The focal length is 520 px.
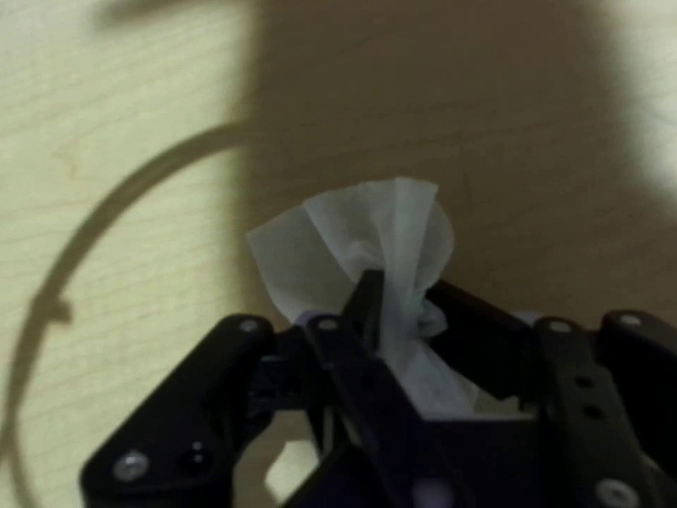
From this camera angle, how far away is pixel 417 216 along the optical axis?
0.151m

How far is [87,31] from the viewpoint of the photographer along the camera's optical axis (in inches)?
8.77

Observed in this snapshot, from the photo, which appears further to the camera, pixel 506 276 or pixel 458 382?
pixel 506 276

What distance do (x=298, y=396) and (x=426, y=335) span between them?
4.7cm

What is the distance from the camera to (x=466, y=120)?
0.597 ft

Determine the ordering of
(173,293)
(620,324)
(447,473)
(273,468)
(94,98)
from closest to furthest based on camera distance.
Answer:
(447,473) < (620,324) < (273,468) < (173,293) < (94,98)

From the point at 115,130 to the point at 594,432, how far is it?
0.197 metres

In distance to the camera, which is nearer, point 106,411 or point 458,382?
point 458,382

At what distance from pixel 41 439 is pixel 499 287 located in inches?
6.61

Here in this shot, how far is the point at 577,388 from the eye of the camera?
98 millimetres

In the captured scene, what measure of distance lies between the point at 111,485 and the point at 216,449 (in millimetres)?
17

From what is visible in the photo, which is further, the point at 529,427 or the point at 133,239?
the point at 133,239

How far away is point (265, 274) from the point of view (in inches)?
7.12

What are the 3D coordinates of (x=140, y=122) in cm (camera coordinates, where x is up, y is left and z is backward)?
(5.4, 8.0, -20.6)

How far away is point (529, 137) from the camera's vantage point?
0.177 metres

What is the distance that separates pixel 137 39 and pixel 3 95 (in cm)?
6.7

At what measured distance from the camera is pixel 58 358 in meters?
0.187

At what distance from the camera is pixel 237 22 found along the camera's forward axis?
0.209m

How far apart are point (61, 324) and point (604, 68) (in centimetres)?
21.3

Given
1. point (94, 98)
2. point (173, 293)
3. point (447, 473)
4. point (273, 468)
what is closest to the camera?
point (447, 473)

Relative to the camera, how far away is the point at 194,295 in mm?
184

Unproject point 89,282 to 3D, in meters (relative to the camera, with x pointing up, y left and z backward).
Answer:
(-0.011, 0.095, -0.193)

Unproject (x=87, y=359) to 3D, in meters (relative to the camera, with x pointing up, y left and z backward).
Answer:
(-0.039, 0.092, -0.185)
